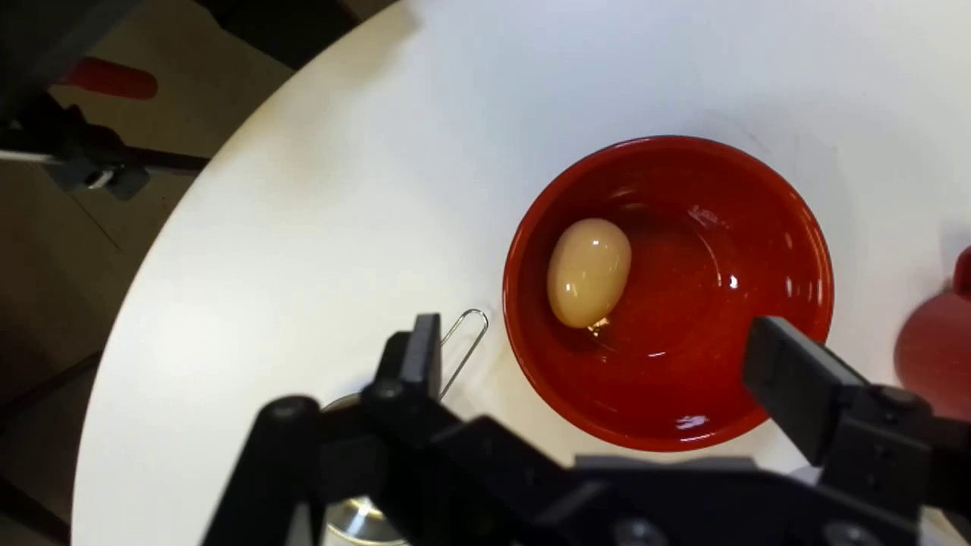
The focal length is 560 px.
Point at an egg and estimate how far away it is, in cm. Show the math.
Location: (590, 273)
Endpoints: (567, 326), (607, 220)
Size in pixels = √((607 - 567)² + (326 - 220)²) = 113 px
Actual size ≈ 6.7 cm
Depth = focal length · actual size / size in pixels = 560 · 6.7 / 113 = 33.2 cm
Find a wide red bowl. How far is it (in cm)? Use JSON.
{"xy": [706, 349], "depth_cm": 33.6}
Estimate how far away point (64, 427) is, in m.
1.320
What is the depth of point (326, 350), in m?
0.376
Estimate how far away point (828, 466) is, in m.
0.089
